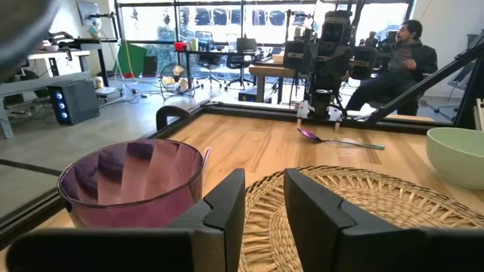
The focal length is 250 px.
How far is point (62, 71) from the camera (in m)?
3.476
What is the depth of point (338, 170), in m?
0.475
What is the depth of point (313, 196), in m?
0.076
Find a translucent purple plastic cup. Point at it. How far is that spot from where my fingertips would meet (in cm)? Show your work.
Where the fingertips would meet: pixel (266, 181), depth ≈ 11.0 cm
Translucent purple plastic cup: pixel (130, 186), depth ≈ 19.9 cm
Forward = object depth - fingertip depth = 19.9 - 11.0 = 8.9 cm
Right of the fingertips ≈ -10.3 cm
Down from the fingertips ≈ 2.0 cm
Total distance = √(forward² + right² + down²) = √(8.9² + (-10.3)² + 2.0²) = 13.8 cm
